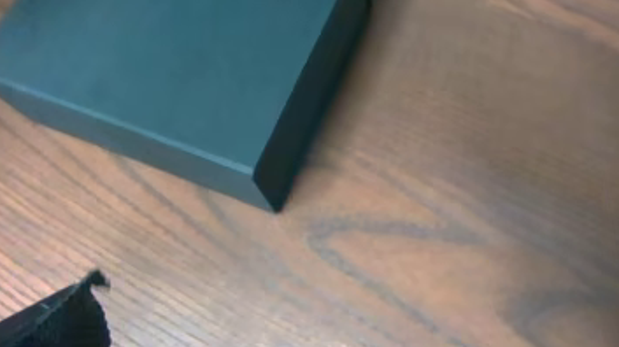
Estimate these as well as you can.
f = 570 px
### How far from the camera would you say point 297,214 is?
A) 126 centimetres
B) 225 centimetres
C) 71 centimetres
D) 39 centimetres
D

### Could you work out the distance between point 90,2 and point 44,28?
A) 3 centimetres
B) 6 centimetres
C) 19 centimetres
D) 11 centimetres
A

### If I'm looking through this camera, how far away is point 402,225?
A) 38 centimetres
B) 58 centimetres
A

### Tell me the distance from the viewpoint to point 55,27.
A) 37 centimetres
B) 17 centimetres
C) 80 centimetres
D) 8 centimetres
A

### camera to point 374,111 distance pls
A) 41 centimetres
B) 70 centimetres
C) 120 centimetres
A

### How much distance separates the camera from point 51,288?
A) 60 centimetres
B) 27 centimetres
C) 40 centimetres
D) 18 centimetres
C

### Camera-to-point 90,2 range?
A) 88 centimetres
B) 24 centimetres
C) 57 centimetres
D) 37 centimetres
D

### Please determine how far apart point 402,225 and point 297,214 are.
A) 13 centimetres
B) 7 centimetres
B

